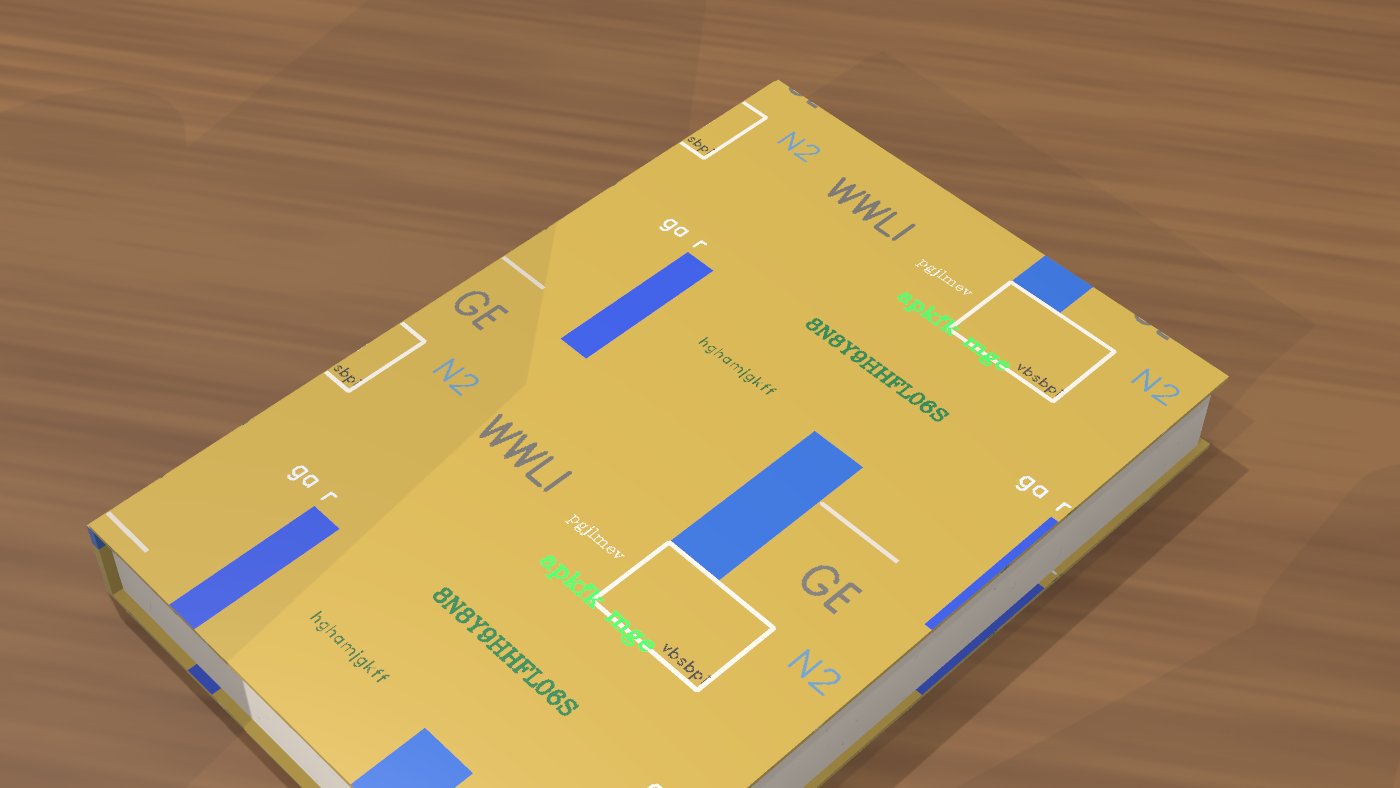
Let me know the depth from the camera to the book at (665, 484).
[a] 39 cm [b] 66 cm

[a]

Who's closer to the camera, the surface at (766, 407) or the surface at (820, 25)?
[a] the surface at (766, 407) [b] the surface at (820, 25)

[a]

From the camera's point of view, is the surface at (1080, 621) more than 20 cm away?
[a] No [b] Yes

[b]

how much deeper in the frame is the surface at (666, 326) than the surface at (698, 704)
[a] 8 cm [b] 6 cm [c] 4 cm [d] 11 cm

[b]

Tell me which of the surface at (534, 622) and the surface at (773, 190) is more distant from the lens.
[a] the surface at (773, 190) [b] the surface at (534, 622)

[a]

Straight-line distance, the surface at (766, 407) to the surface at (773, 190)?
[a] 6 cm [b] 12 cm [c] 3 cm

[a]

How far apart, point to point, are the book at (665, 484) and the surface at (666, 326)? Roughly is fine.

4 cm

